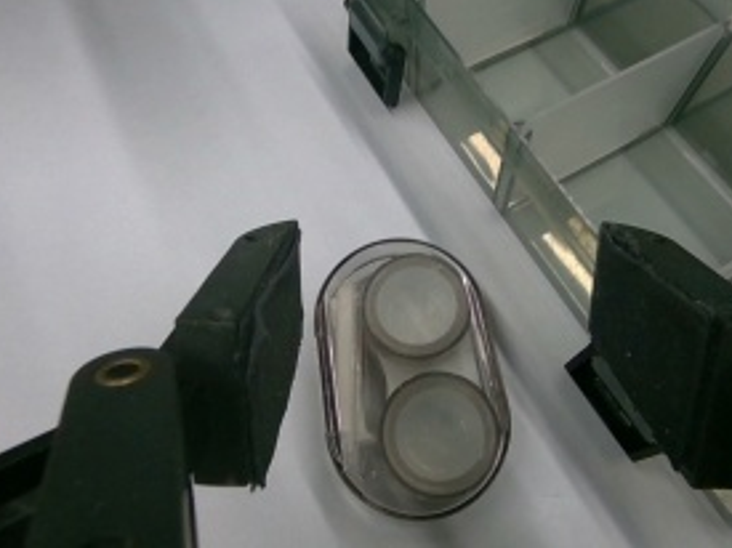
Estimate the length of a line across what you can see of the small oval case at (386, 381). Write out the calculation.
Actual size ≈ 4.0 cm
Opposite edges: (321, 391), (498, 366)
Size in the image = √((498 - 321)² + (391 - 366)²) = 179 px
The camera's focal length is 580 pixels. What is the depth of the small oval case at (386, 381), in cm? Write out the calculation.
Depth = focal length × actual size / size in the image = 580 × 4.0 / 179 = 13.0 cm
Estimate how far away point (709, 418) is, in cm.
6.4
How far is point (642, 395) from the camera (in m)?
0.075
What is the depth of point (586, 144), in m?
0.157
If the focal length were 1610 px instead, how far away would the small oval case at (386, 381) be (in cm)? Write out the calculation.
Depth = focal length × actual size / size in the image = 1610 × 4.0 / 179 = 36.0 cm
